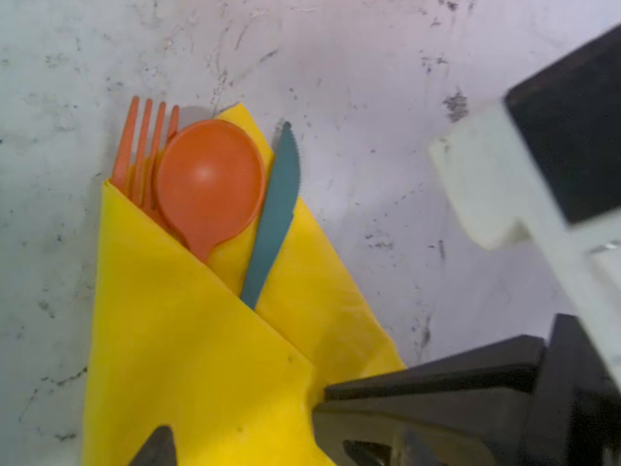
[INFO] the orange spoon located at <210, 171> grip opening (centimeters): 4.3
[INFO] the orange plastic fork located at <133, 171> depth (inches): 6.7
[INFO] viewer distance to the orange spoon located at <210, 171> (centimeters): 16.9
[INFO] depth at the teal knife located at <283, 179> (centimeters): 18.9
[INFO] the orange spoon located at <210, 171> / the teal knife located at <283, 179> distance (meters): 0.034
